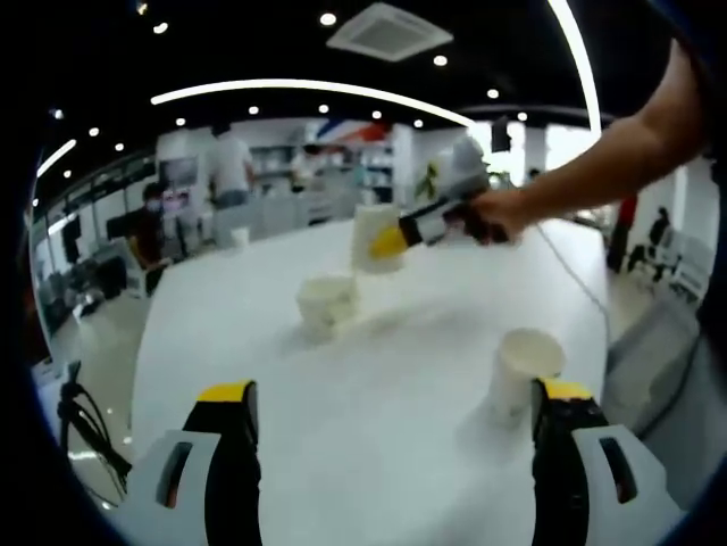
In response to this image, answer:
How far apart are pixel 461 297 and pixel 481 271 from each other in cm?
16.8

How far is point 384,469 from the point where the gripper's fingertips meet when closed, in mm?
144

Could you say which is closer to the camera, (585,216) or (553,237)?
(553,237)

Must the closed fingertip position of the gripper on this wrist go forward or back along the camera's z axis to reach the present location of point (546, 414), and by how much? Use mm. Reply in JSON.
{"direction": "back", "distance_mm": 56}

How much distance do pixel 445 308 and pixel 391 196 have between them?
588.2cm

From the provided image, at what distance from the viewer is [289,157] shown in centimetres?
431.4

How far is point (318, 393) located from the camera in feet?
0.89

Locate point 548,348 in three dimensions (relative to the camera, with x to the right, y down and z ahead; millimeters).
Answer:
(162, 69, 196)

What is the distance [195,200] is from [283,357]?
2974 millimetres

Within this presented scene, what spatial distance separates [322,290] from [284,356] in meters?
0.12

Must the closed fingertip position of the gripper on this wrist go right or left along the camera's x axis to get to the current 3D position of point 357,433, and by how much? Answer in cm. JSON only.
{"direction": "left", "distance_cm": 2.9}

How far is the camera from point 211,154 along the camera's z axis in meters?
1.65

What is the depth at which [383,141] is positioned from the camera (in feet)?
17.78

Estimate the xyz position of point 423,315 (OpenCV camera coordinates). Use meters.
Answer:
(0.065, 0.065, 0.429)

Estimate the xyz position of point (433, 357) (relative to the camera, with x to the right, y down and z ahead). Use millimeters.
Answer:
(67, 112, 330)

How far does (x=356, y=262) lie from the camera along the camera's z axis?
322 millimetres

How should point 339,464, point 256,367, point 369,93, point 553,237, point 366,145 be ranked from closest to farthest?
1. point 339,464
2. point 256,367
3. point 553,237
4. point 369,93
5. point 366,145

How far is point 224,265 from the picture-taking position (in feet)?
2.23

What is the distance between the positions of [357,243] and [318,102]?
222.80 inches

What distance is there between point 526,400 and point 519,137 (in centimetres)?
578.1

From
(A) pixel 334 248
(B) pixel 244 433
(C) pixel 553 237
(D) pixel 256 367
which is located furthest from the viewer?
(C) pixel 553 237

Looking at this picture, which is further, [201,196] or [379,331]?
[201,196]

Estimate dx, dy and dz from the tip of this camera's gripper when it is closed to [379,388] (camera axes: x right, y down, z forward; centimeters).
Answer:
(-0.6, 8.5, 15.7)

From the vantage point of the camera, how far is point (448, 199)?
1.008 feet

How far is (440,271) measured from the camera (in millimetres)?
607

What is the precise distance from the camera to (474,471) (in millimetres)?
169
